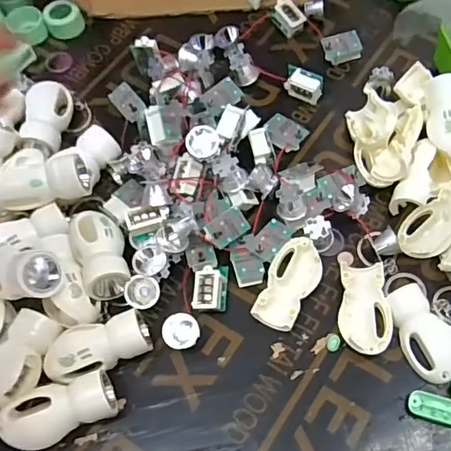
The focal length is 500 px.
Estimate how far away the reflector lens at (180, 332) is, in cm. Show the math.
Edge pixels: (161, 332), (200, 332)
Physical size: about 2.6 cm
Apparent size = 200 - 161 = 39 px
Distance from the camera = focal length * physical size / apparent size = 500 * 2.6 / 39 = 33.3 cm
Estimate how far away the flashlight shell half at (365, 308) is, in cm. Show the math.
Edge pixels: (376, 263), (372, 356)
Physical size: about 6.4 cm
Apparent size = sqrt((376 - 372)^2 + (356 - 263)^2) = 93 px
Distance from the camera = focal length * physical size / apparent size = 500 * 6.4 / 93 = 34.4 cm
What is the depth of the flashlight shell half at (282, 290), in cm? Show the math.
Edge pixels: (312, 242), (263, 324)
Physical size: about 6.7 cm
Apparent size = sqrt((312 - 263)^2 + (324 - 242)^2) = 96 px
Distance from the camera = focal length * physical size / apparent size = 500 * 6.7 / 96 = 34.9 cm
